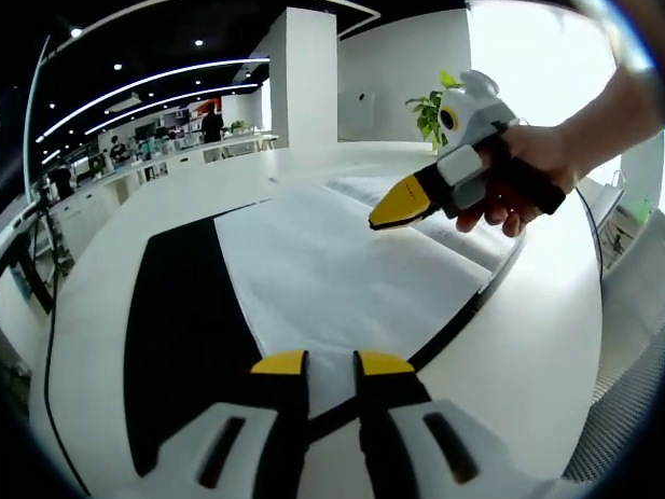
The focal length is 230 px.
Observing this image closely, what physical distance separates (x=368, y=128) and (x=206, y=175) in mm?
3154

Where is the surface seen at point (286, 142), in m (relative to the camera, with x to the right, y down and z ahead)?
(-0.590, -1.358, 2.626)

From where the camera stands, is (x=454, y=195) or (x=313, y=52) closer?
(x=454, y=195)

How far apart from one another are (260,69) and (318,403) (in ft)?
23.62

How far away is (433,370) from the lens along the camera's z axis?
0.363ft

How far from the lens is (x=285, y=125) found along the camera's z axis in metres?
2.52

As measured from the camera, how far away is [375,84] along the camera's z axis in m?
2.69

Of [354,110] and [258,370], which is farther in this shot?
[354,110]

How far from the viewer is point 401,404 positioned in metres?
0.06

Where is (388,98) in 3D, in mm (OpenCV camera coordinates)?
(794, -2126, 2622)

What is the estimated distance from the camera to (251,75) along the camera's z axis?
16.047 feet

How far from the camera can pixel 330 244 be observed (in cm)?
22.1

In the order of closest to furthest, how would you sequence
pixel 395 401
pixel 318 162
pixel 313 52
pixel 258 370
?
pixel 395 401 < pixel 258 370 < pixel 318 162 < pixel 313 52

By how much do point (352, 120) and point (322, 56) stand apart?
3.904ft

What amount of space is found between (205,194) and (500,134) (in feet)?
1.63

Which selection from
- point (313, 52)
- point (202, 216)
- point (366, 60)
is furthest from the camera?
point (366, 60)

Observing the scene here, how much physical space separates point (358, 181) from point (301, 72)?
275.8 cm

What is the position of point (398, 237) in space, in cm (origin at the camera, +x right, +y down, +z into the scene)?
(6.6, -1.2, 22.2)

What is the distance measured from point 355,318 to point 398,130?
3.19 m

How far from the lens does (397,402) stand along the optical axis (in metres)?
0.06

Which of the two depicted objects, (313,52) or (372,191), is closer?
(372,191)

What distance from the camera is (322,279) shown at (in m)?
0.18

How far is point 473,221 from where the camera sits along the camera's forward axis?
0.18m
